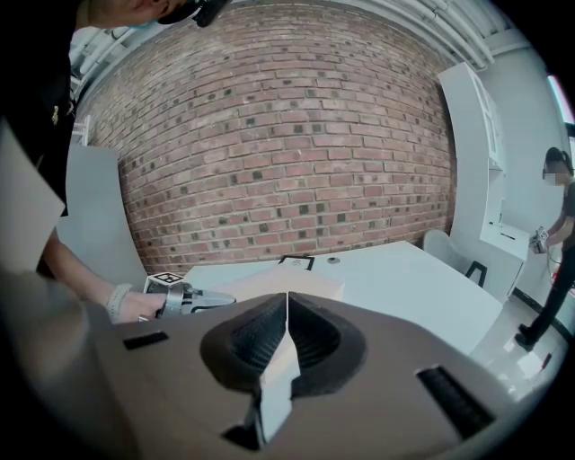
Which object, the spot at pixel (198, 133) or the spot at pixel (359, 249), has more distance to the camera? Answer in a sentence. In this photo, of the spot at pixel (198, 133) and the spot at pixel (359, 249), the more distant one is the spot at pixel (359, 249).
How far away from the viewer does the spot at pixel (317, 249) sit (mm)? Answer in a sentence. The photo places the spot at pixel (317, 249) at a depth of 670 millimeters.
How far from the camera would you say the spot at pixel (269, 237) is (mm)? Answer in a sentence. The distance from the camera to the spot at pixel (269, 237) is 640 millimeters.
